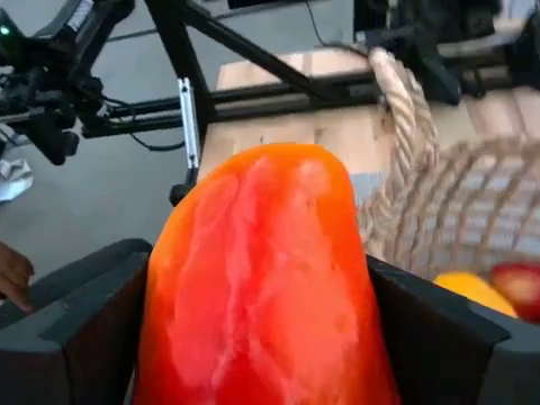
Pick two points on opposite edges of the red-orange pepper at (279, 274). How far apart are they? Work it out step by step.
Real span ≈ 5.2 cm
Edge pixels: (149, 274), (367, 274)
Span in the image = 367 - 149 = 218 px
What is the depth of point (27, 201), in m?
2.015
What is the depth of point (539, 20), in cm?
33.9
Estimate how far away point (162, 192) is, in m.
1.791
